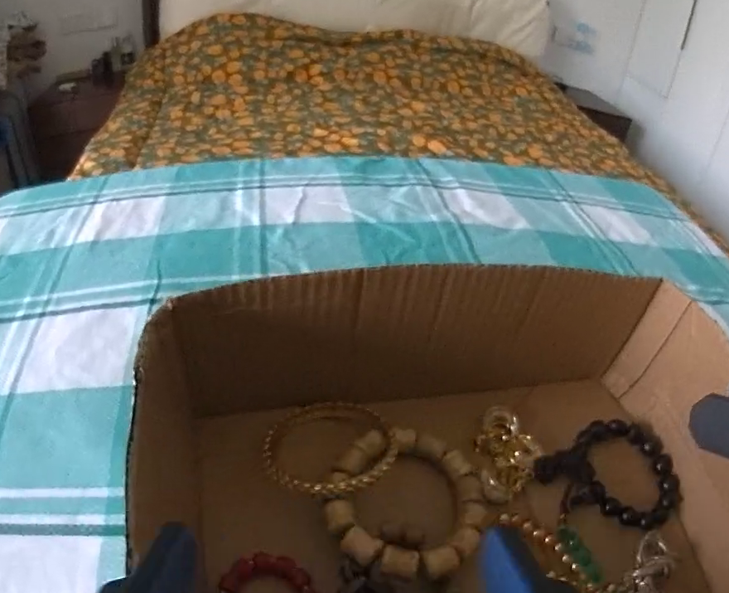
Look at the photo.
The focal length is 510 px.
What is the depth value of the surface at x=156, y=386? Answer in a sentence.
Answer: It's roughly 196 mm from the lens.
500 mm — is the teal checked cloth located at x=8, y=430 closer than that to the camera?
Answer: yes
Please estimate how far the surface at x=383, y=57 lies from the orange patterned quilt located at x=340, y=91. Tell me briefly.
Answer: Close to 310 mm.
How far away does the surface at x=105, y=299 sit from the point where this was shot? Tell me briefly.
Answer: Somewhere near 344 mm.
checking depth order, the open cardboard box located at x=407, y=313 or the orange patterned quilt located at x=340, y=91 nearer the camera? Answer in a sentence.
Answer: That would be the open cardboard box.
